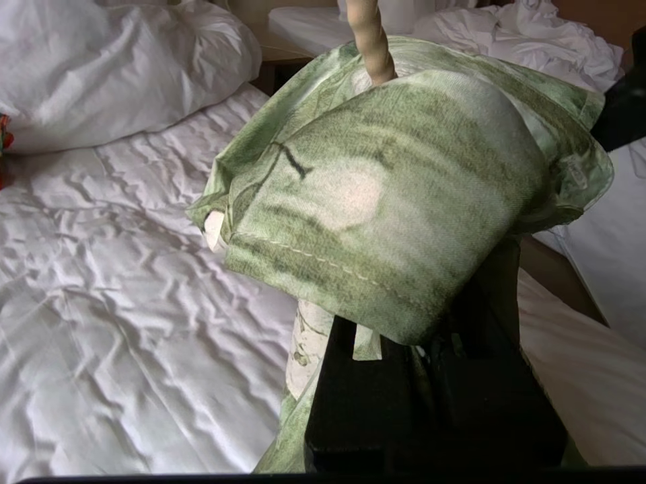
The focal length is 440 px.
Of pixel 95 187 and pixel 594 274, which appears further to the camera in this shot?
pixel 594 274

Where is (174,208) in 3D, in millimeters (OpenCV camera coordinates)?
(-243, -55, 735)

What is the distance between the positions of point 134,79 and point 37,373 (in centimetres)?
58.2

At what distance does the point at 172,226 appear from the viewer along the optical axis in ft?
2.291

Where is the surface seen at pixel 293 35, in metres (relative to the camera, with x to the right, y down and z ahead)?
(-0.126, -0.888, 1.881)

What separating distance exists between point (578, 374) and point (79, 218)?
750 mm

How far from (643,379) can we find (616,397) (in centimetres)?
6.4

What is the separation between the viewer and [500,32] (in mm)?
1602

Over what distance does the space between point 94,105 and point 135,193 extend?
199mm

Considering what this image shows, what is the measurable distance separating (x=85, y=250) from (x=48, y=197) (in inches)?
6.09

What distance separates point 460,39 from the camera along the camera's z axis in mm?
1649

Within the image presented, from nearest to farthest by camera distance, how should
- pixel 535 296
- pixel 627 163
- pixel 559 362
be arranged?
pixel 559 362, pixel 535 296, pixel 627 163

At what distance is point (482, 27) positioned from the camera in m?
1.635

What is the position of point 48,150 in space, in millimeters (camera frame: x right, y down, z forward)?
(-481, -161, 800)

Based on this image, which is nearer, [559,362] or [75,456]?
[75,456]

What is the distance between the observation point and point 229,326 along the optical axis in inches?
21.99

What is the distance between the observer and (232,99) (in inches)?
42.59

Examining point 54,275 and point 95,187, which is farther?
point 95,187

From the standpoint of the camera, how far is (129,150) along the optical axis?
33.59 inches

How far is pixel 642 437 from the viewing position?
1.575 feet

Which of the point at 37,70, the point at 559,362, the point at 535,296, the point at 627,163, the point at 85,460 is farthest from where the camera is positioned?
the point at 627,163

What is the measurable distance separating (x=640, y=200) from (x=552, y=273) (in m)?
0.353

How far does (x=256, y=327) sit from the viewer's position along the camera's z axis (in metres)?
0.562
